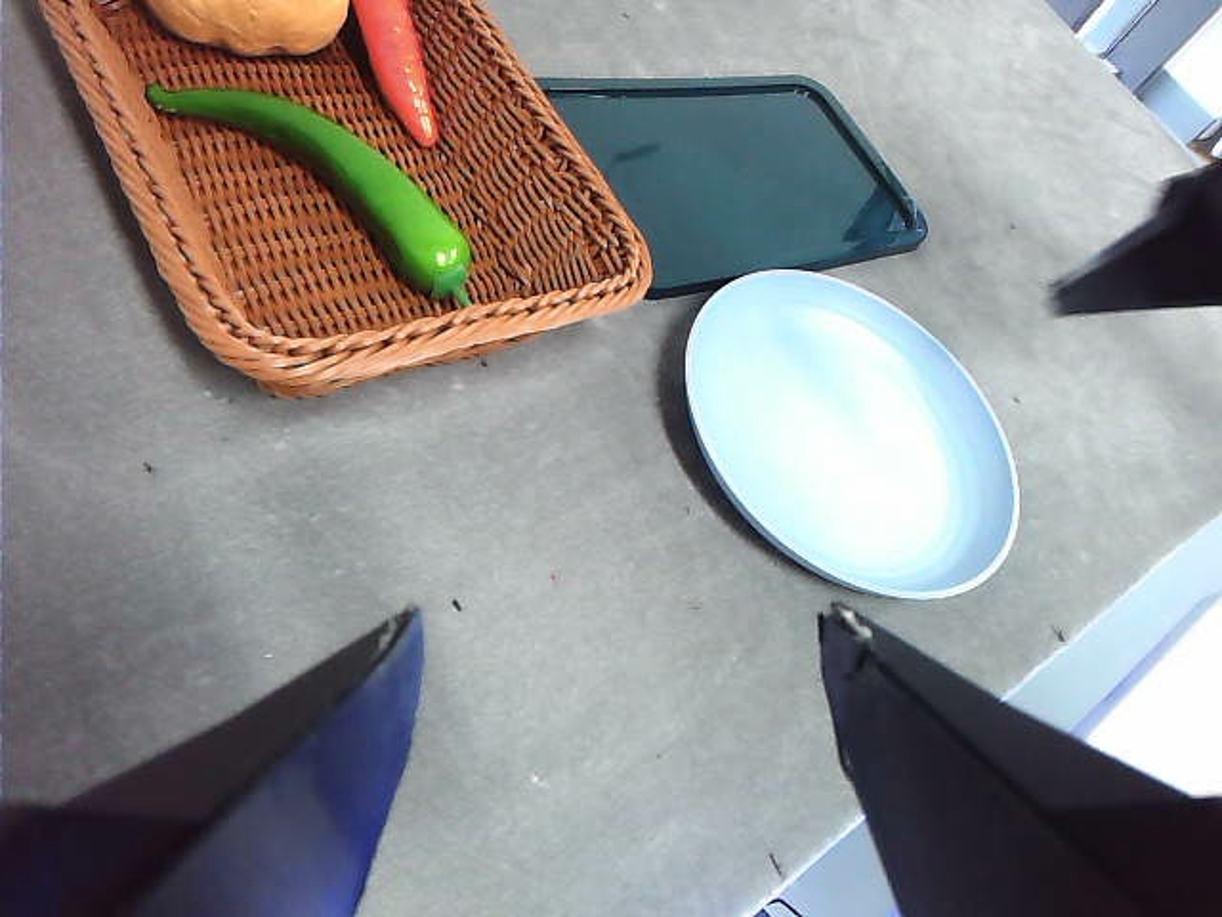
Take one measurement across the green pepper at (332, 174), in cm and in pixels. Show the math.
True span ~ 14.3 cm
Opposite edges: (207, 88), (469, 269)
Span in pixels = sqrt((469 - 207)**2 + (269 - 88)**2) = 318 px
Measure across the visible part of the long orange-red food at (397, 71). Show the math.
True span ~ 2.4 cm
Opposite edges: (377, 77), (425, 65)
Span in pixels = sqrt((425 - 377)**2 + (77 - 65)**2) = 49 px
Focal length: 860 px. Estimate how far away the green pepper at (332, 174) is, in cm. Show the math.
Depth = focal length * true span / span in pixels = 860 * 14.3 / 318 = 38.7 cm
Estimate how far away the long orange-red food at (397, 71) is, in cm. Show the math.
Depth = focal length * true span / span in pixels = 860 * 2.4 / 49 = 42.1 cm
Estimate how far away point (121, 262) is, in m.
0.36
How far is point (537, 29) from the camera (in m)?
0.55
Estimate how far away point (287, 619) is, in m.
0.31
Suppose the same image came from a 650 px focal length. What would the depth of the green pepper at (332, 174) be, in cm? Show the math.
Depth = focal length * true span / span in pixels = 650 * 14.3 / 318 = 29.2 cm
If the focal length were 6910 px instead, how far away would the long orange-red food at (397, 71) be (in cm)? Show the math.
Depth = focal length * true span / span in pixels = 6910 * 2.4 / 49 = 338.4 cm
